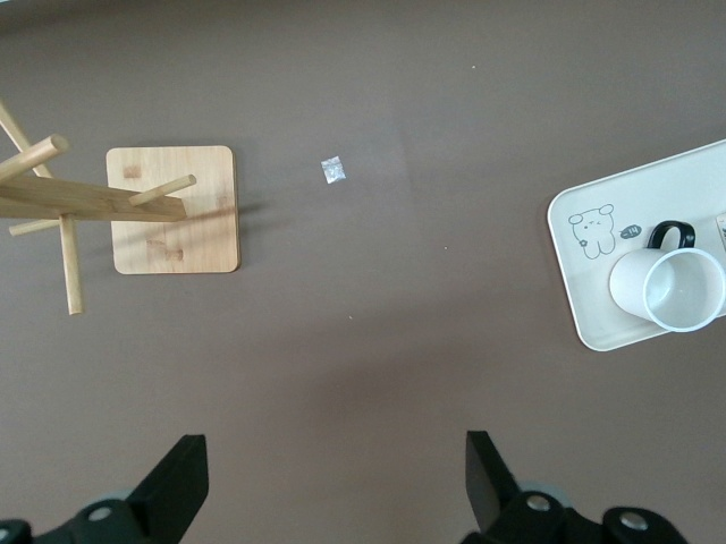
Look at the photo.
distance from the spot at pixel (356, 25) to the spot at pixel (304, 271) (inches)	12.3
the spot at pixel (334, 245) camera distance (inches)	22.3
spatial distance the spot at pixel (334, 245) to the spot at pixel (286, 217) (inches)	2.8
